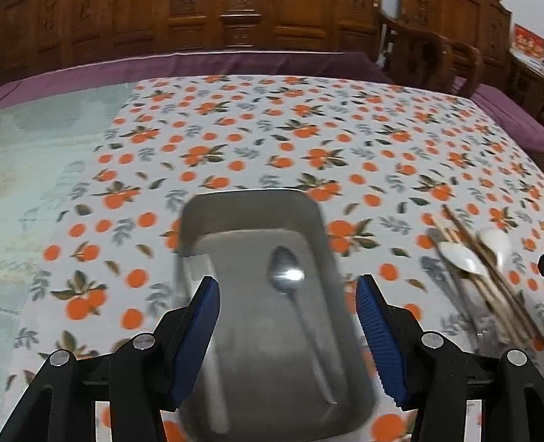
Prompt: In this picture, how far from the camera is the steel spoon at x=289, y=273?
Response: 27.7 centimeters

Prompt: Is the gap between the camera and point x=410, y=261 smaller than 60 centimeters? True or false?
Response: true

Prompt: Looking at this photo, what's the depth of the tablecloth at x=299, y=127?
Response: 45.8 centimeters

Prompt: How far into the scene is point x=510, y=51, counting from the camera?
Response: 104.5 centimeters

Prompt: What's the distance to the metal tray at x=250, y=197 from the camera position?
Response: 27.7 centimeters

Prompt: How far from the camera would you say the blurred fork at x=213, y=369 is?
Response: 21.3 centimeters

